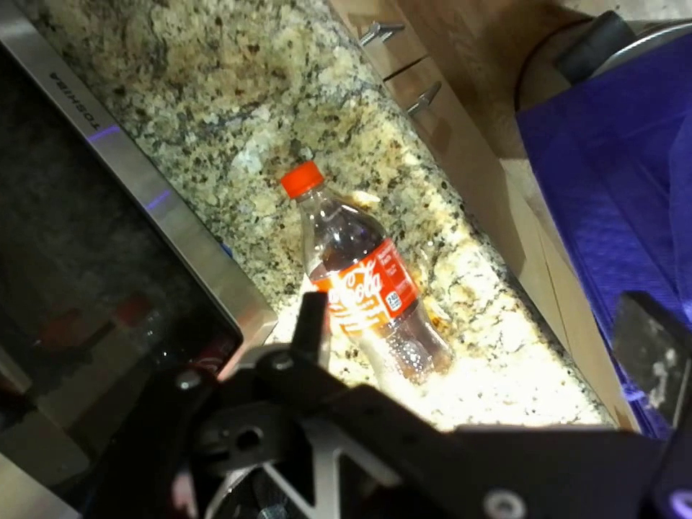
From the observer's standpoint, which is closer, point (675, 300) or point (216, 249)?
point (675, 300)

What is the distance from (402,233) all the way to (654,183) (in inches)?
7.46

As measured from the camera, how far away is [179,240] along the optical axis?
0.41 metres

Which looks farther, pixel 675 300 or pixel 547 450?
pixel 675 300

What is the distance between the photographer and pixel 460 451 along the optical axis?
7.9 cm

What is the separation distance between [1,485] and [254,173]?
0.28 metres

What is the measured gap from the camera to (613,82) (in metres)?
0.50

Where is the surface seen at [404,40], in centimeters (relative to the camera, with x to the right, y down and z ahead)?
(9.7, -36.1, 86.8)

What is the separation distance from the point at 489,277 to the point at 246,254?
0.706ft

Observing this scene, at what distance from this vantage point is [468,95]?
1189 mm

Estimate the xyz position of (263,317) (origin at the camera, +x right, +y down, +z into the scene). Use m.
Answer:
(-0.069, 0.049, 0.447)

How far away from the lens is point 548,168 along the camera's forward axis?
464 mm

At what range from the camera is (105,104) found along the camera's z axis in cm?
45.6

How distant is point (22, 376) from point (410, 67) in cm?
68.6

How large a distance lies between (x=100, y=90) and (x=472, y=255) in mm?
337

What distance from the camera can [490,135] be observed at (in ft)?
3.98

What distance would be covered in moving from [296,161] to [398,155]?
0.279 feet

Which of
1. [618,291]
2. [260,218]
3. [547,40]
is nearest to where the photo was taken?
[618,291]

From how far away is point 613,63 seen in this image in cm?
52.8

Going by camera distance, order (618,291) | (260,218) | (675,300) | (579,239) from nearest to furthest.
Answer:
(675,300), (618,291), (579,239), (260,218)

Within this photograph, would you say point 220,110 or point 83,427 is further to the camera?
point 220,110

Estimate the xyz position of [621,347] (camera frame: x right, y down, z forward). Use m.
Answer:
(0.083, 0.026, 0.154)

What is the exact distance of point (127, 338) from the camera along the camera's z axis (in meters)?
0.34
